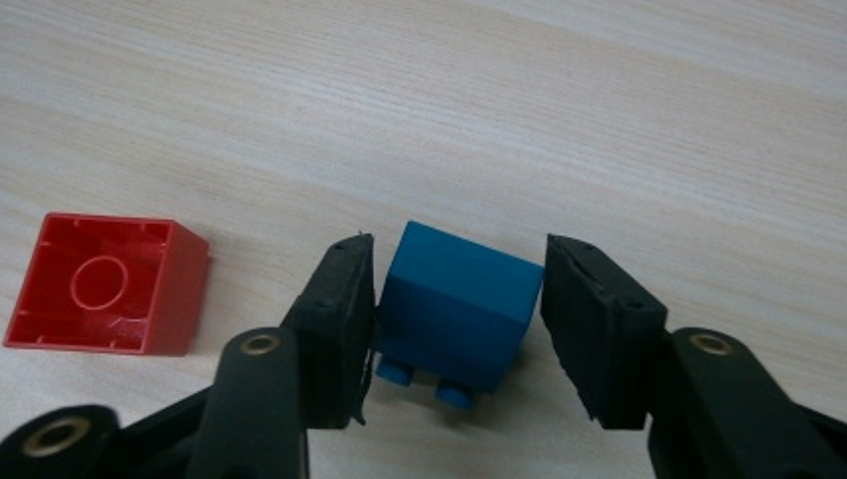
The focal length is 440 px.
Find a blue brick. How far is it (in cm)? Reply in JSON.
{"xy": [454, 300], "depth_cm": 8.7}
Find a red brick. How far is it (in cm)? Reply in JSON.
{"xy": [106, 286], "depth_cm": 11.0}
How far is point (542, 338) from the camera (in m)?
0.123
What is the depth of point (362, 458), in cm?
11.3
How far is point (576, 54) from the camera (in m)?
0.148
